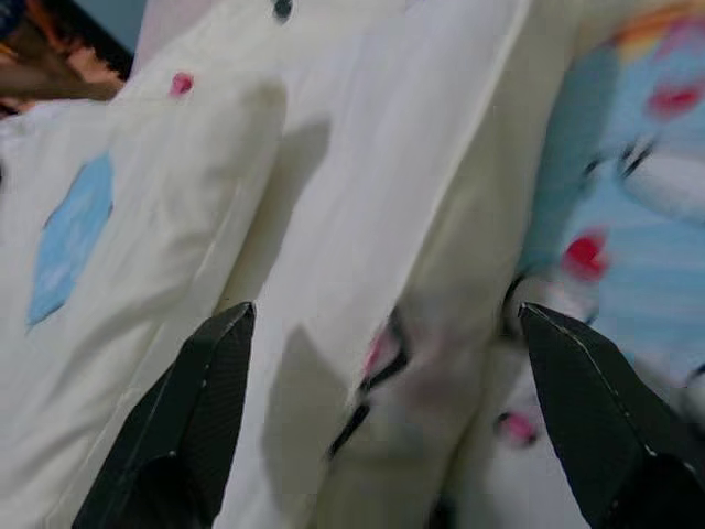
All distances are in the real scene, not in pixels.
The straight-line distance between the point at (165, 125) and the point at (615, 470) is 21.6 centimeters.
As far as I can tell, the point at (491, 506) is 12.1 centimeters from the camera.
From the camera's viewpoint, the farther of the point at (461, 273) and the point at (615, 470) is the point at (461, 273).
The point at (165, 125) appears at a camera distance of 21.5 centimeters.
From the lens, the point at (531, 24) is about 14.9 centimeters away.
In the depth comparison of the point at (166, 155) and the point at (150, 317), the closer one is the point at (150, 317).
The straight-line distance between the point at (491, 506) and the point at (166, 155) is 17.8 centimeters.
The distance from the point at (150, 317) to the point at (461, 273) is 11.2 centimeters.
